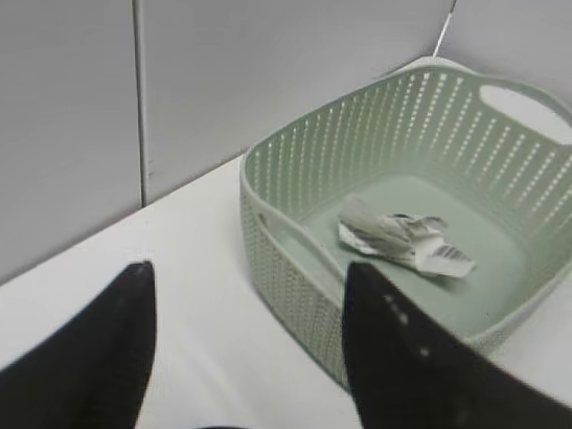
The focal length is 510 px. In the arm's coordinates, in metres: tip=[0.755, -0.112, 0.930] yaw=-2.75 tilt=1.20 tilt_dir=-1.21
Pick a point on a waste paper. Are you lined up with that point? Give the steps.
Waste paper: pixel (404, 239)
Spot straight below the gripper: below the picture
Offset right in the picture: about 0.114 m
Offset up in the picture: about 0.140 m
Picture right, in the arm's axes = (cos(yaw), sin(yaw)) = (cos(-2.75), sin(-2.75)) = (-0.924, -0.382)
Picture up, in the arm's axes = (-sin(yaw), cos(yaw)) = (0.382, -0.924)
Move = offset right * picture right + offset up * picture up = 0.114 * (-0.924, -0.382) + 0.140 * (0.382, -0.924) = (-0.052, -0.173) m
New position = tip + move = (0.755, -0.112) + (-0.052, -0.173) = (0.703, -0.285) m
Distance to move = sqrt((-0.052)^2 + (-0.173)^2) = 0.181 m
Lined up (within 0.02 m)? 0.181 >= 0.02, so no
